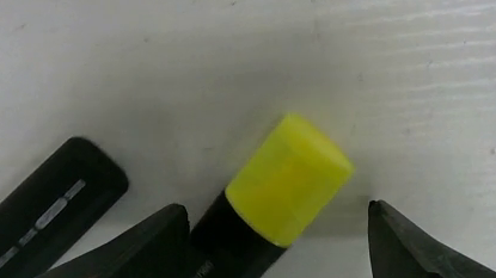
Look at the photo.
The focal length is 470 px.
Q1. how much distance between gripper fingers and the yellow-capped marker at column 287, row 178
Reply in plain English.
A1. From the fingertips, the distance to the yellow-capped marker at column 287, row 178 comes to 1.7 centimeters.

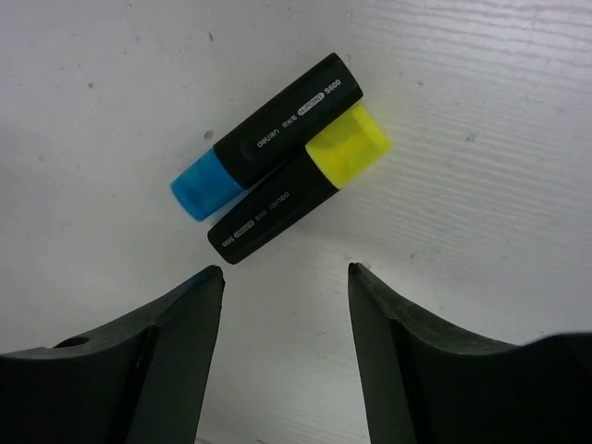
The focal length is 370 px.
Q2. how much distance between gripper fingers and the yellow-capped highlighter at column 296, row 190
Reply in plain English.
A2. From the fingertips, the distance to the yellow-capped highlighter at column 296, row 190 comes to 4.4 centimeters.

